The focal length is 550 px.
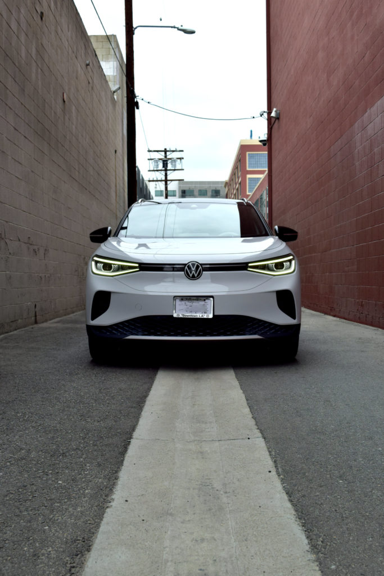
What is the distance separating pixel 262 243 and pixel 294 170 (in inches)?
396

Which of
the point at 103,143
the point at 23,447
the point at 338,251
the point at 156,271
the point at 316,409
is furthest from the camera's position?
the point at 103,143

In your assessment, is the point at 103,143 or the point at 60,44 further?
the point at 103,143

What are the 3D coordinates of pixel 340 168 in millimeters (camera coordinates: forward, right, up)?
(9734, 2621, 2109)

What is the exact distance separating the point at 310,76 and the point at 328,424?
10796 mm

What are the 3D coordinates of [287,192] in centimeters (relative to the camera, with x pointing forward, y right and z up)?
(1560, 270, 270)

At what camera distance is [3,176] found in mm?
7094

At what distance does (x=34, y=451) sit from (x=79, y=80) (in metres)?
11.1

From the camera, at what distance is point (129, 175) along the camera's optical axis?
14.7 metres

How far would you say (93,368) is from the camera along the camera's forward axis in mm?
4727

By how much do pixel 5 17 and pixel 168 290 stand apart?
4.99m

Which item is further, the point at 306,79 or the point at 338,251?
the point at 306,79

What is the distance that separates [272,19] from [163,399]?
17084 mm

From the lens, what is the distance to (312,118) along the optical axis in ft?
39.3

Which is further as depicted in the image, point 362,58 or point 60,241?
point 60,241

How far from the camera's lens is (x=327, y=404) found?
138 inches

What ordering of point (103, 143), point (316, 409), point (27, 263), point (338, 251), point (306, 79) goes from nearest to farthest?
1. point (316, 409)
2. point (27, 263)
3. point (338, 251)
4. point (306, 79)
5. point (103, 143)

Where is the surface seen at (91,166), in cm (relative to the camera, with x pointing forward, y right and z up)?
(1373, -251, 302)

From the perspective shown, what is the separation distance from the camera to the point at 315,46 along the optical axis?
1165cm

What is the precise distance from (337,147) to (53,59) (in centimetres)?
531

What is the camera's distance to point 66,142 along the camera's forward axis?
10727 mm

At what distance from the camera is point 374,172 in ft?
25.8

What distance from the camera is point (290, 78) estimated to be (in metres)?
14.7
